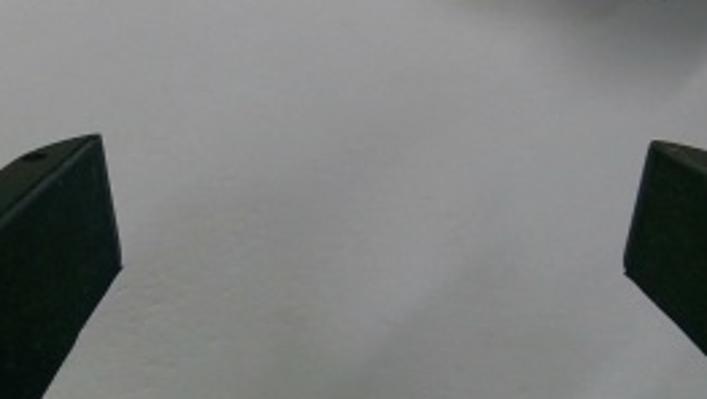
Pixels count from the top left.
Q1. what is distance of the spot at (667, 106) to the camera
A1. That's 209 millimeters.

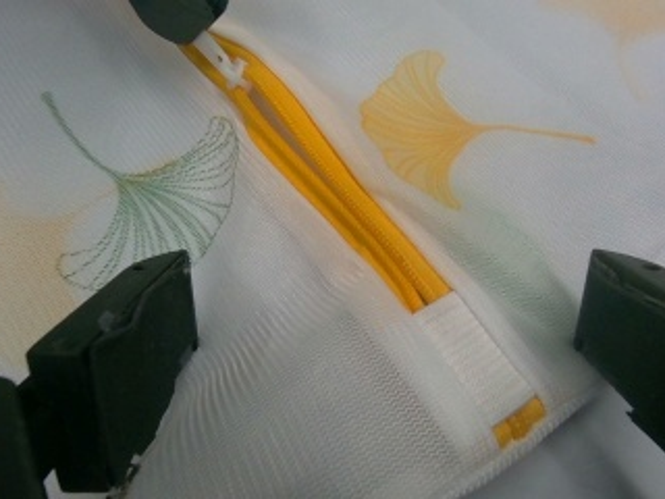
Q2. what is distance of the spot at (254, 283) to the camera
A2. That's 94 millimeters.

